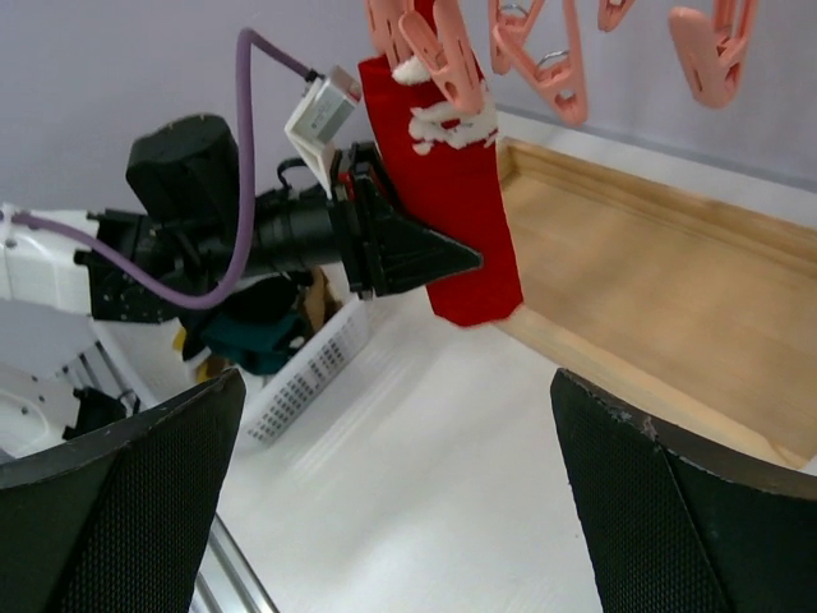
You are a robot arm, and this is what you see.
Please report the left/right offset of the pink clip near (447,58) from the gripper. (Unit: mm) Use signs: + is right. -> 24
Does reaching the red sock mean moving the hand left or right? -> right
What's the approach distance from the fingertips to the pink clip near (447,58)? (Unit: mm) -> 184
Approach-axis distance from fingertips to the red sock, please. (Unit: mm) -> 209
